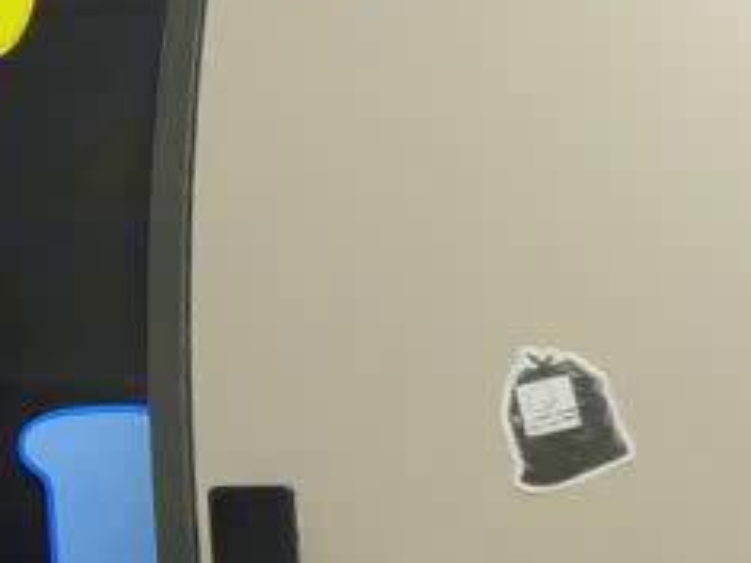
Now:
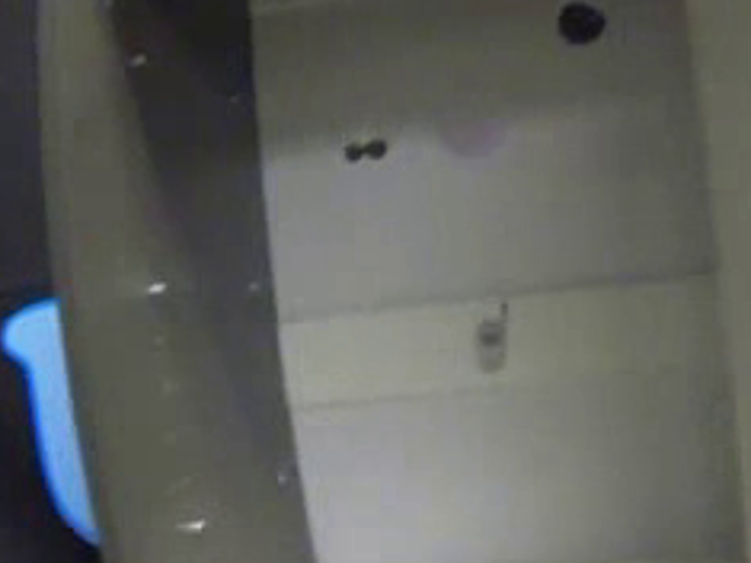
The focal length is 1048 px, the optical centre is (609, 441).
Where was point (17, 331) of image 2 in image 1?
[40, 437]
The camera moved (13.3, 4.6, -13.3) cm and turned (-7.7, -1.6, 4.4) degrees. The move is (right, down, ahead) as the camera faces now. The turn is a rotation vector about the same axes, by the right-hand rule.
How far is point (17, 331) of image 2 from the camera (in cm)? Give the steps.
Same point in image 1: (40, 437)
Lens distortion: too large to triangulate
Depth by eye ≈ 96.8 cm
